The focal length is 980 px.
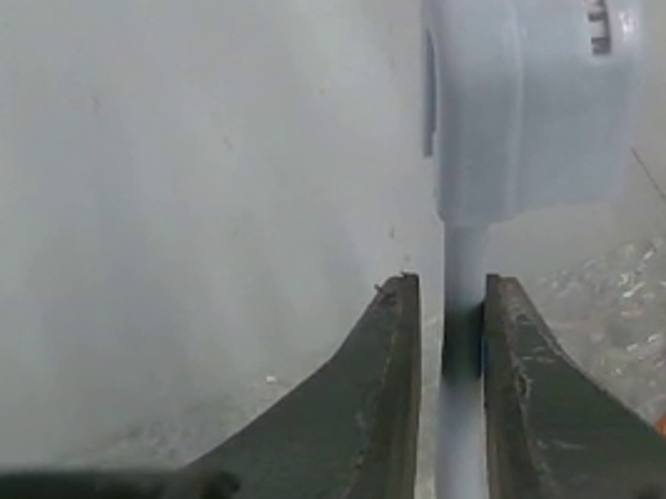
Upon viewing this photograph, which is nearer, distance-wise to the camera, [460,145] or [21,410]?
[460,145]

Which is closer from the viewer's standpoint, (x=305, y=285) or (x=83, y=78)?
(x=305, y=285)

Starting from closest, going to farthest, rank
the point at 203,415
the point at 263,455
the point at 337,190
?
the point at 263,455
the point at 203,415
the point at 337,190

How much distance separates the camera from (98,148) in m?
0.302

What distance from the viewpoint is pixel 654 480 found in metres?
0.082

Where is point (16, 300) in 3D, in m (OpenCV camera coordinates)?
(-0.087, 0.014, 0.287)

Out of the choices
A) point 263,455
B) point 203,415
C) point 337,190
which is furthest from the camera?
point 337,190

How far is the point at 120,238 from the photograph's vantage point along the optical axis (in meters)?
0.292

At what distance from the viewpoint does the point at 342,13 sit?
31.4 cm

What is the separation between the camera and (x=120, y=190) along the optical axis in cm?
29.7

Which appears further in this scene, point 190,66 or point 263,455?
point 190,66

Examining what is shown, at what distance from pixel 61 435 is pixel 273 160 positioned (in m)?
0.096

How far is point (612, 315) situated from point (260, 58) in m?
0.135

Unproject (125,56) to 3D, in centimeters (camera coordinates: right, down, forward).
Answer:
(-6.4, -6.1, 31.3)

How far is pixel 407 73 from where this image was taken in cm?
30.5

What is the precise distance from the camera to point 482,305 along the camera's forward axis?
141mm

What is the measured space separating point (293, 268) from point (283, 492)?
0.666 feet

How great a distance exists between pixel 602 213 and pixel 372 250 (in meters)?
0.069

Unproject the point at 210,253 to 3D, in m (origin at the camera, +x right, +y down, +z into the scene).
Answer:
(-0.034, 0.001, 0.288)

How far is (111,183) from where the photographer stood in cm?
29.8

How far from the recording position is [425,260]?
0.283 meters

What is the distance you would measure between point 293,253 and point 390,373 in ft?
0.571
